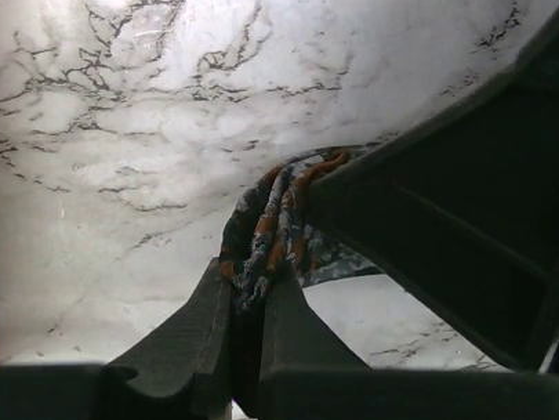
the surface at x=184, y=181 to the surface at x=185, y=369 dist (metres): 0.113
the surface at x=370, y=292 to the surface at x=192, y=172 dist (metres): 0.077
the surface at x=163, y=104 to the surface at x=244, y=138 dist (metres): 0.028
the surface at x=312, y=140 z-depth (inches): 7.0
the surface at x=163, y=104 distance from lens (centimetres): 17.4
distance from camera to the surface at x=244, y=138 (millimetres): 178
